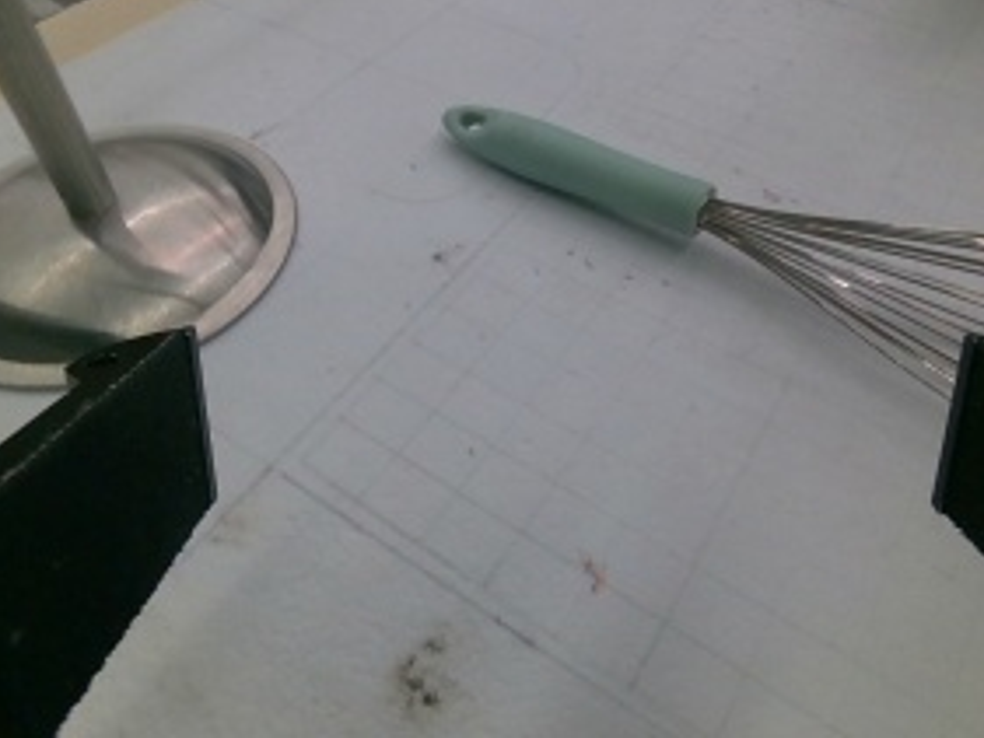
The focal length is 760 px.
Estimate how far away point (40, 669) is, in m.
0.063
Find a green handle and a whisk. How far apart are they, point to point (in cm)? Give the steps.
Green handle: at (649, 194), depth ≈ 30.0 cm
Whisk: at (915, 288), depth ≈ 29.6 cm
Offset across the image ≈ 11.0 cm
Depth offset = 30.0 − 29.6 = 0.4 cm
Distance = √(offset across the image² + depth offset²) = √(11.0² + 0.4²) = 11.0 cm
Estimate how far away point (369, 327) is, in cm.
27.9
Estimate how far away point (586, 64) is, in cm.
39.7
